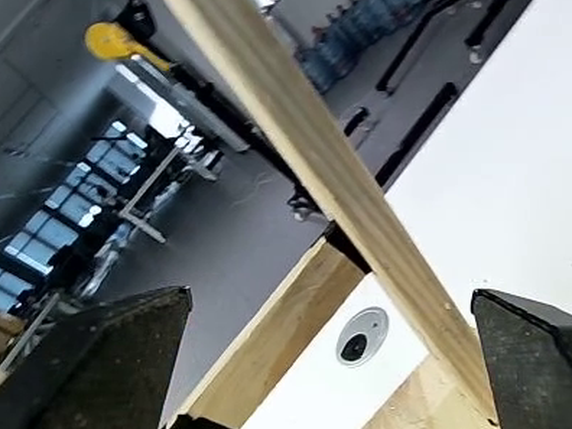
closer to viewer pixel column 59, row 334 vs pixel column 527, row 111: pixel column 59, row 334
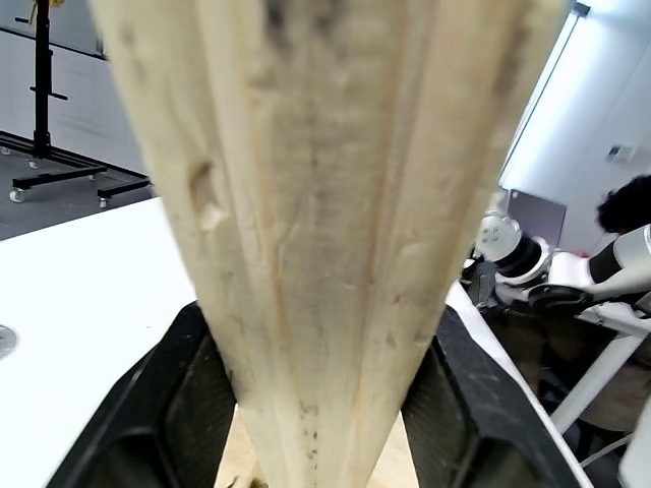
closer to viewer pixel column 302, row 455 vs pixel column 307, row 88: pixel column 307, row 88
